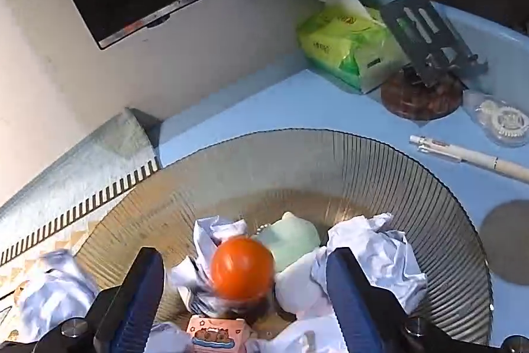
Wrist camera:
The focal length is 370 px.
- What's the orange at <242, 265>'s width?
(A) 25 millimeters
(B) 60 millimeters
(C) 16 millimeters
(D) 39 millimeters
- D
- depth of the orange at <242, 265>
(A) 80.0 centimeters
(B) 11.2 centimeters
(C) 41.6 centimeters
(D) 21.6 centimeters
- D
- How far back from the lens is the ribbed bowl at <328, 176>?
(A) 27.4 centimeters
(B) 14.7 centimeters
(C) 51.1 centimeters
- A
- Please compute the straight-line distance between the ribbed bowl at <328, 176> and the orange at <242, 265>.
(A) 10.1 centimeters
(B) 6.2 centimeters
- A
